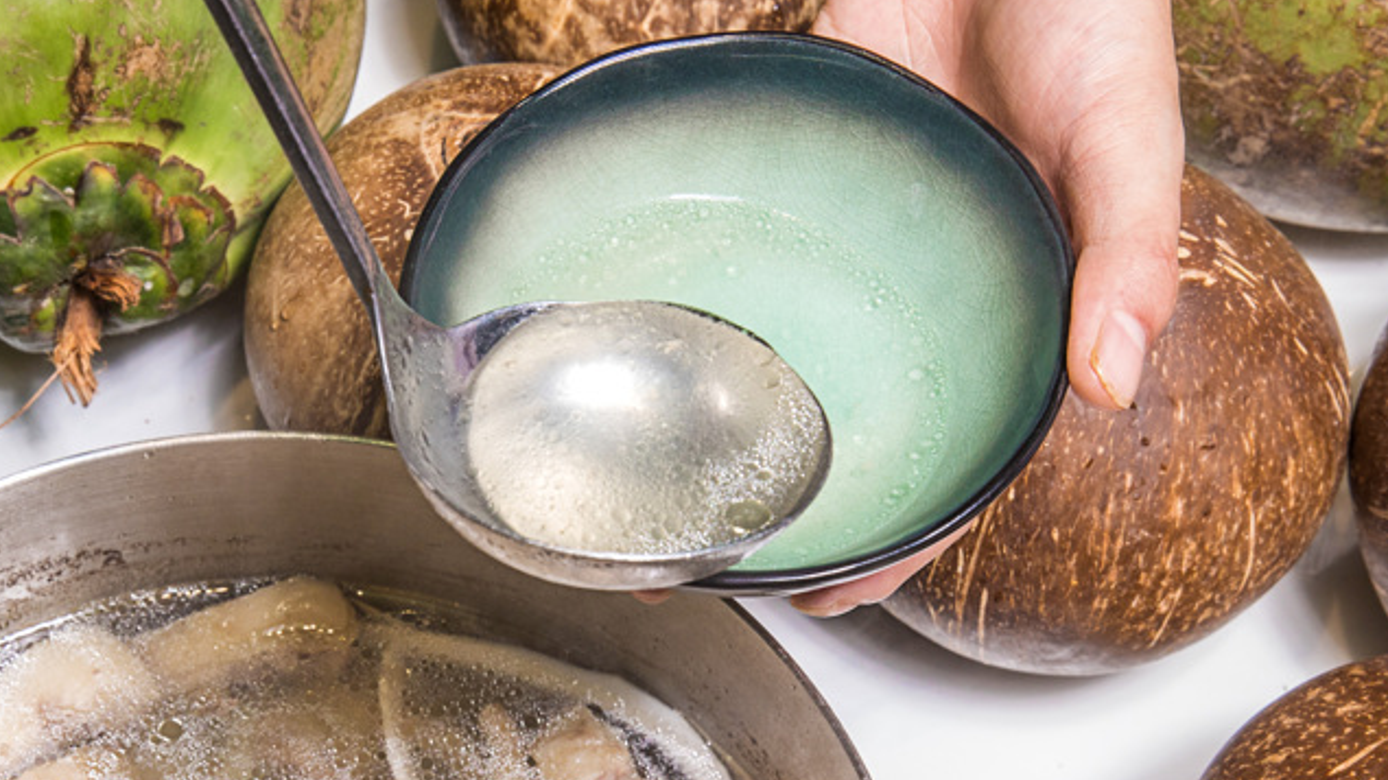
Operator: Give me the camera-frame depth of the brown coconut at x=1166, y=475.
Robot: 48.3 cm
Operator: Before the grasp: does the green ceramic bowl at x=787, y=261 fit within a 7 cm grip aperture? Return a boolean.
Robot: false
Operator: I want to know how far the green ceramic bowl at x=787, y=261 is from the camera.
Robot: 45.5 cm
